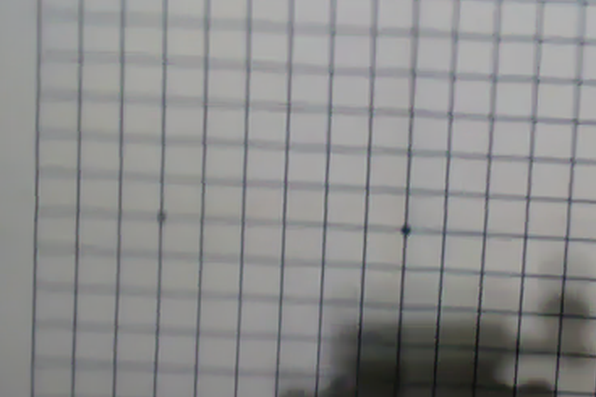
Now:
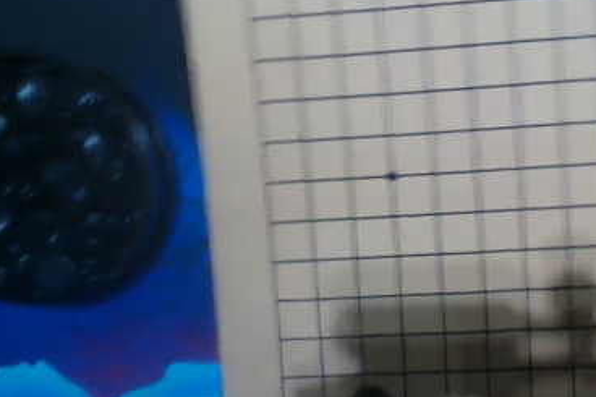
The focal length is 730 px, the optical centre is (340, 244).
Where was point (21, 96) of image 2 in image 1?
out of view
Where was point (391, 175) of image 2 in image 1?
[155, 212]
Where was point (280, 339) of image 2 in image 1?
[36, 359]
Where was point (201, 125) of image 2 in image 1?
out of view
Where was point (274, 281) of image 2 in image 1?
[34, 302]
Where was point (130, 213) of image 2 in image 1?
out of view
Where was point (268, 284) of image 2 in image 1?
[28, 304]
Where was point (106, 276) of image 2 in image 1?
out of view
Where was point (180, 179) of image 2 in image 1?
out of view
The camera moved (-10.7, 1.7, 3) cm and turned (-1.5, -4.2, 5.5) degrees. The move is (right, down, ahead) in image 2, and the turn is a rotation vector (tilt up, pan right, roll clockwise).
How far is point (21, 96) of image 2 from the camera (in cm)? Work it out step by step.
Same point in image 1: out of view, so can't triangulate
Depth ≈ 37.4 cm
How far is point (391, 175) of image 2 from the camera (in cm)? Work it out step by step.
Same point in image 1: (155, 212)
Lens distortion: small
Corrected for the turn = (155, 212) rotated by (1.5, 4.2, -5.5) degrees = (208, 209)
Parallax in x = 208 − 391 = -183 px
Pixels from centre = 208 − 340 = -132 px
Depth = (focal length × move right − pixels from centre × move ahead) ÷ parallax = (730 × (-10.7) − (-132) × 3) ÷ (-183) = (-7811 − (-396)) ÷ (-183) = -7415 ÷ (-183) = 40.5 cm
